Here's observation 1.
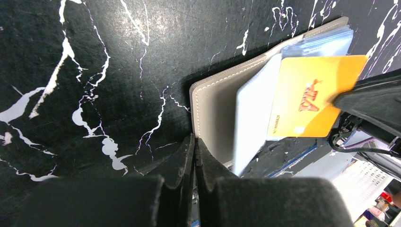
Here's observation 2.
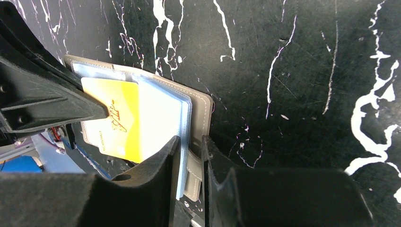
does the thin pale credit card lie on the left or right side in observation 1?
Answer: right
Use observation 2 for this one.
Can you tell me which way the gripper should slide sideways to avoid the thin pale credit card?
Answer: right
